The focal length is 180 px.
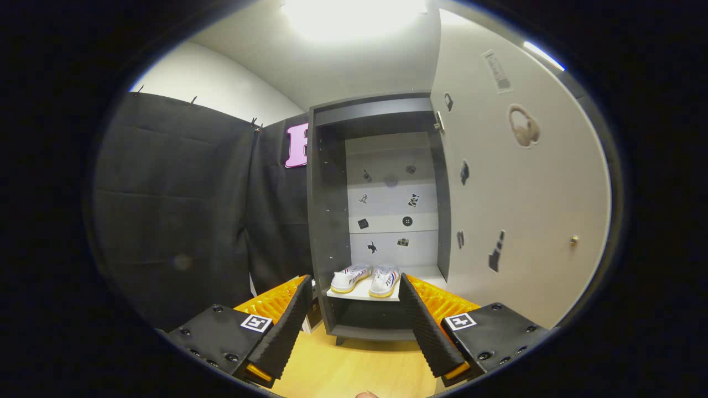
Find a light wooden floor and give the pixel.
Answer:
(354, 365)

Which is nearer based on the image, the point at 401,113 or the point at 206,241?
the point at 401,113

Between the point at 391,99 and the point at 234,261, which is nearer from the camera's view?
the point at 391,99

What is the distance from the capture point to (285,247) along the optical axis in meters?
0.89

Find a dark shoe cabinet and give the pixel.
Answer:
(326, 210)

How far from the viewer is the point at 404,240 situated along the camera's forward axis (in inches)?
24.96

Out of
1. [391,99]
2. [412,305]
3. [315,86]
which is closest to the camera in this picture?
[412,305]

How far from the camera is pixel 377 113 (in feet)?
1.43

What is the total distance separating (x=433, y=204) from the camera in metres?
0.61

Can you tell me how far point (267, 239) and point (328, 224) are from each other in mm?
585

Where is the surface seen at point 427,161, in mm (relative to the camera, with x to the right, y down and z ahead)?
(254, -193, 624)

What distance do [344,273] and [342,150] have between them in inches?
19.83

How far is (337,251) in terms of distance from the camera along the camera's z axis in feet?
1.80

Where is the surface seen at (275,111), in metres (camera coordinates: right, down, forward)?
(-0.938, -1.201, 1.596)

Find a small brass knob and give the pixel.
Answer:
(573, 240)

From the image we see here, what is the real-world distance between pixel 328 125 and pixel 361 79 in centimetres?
167.8

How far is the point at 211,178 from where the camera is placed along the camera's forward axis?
71.9 cm

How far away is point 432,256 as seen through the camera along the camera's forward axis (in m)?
0.61

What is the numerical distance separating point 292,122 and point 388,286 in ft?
3.60

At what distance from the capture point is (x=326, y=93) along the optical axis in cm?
176.7
